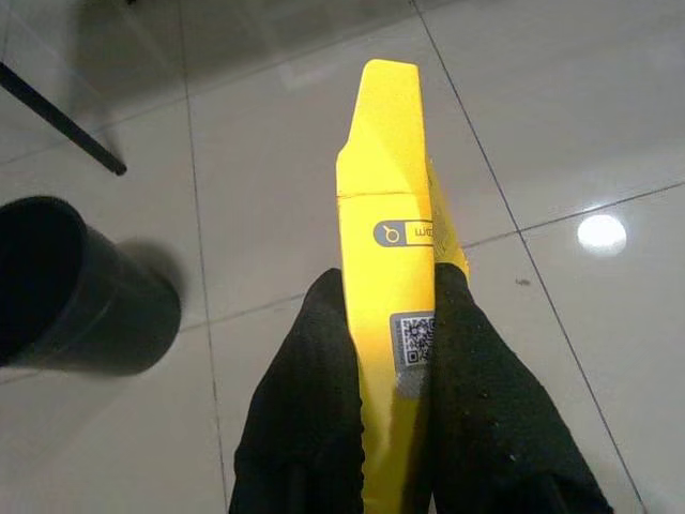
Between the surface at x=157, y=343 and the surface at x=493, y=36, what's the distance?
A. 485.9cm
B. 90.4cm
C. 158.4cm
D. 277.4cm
B. 90.4cm
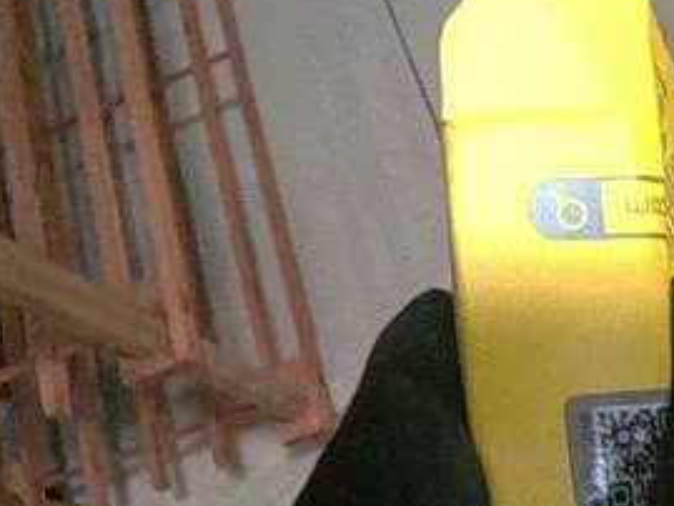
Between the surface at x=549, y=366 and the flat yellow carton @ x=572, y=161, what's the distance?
1.8cm
